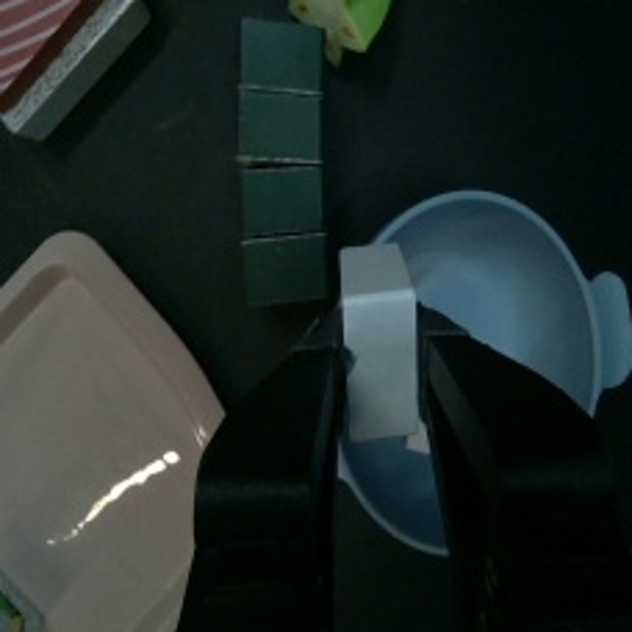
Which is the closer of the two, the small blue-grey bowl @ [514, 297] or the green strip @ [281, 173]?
green strip
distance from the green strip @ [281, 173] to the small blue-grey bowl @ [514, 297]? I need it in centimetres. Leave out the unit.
14.4
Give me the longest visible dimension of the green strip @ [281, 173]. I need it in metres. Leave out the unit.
0.038
